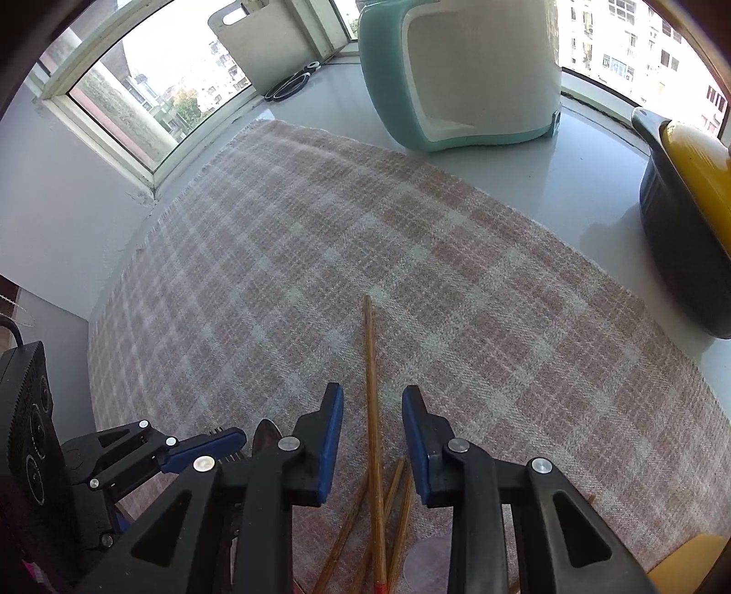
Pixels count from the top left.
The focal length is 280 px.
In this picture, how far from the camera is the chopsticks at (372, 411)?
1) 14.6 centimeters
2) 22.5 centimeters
1
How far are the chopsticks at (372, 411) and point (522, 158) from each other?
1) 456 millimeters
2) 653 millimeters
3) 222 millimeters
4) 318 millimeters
3
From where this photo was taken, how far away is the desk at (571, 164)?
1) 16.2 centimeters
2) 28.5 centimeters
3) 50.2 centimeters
1
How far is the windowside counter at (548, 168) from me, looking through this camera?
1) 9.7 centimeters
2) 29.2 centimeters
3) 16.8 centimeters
3
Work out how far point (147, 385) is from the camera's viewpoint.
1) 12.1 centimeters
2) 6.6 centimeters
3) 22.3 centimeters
3
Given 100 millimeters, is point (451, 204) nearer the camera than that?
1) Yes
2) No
2
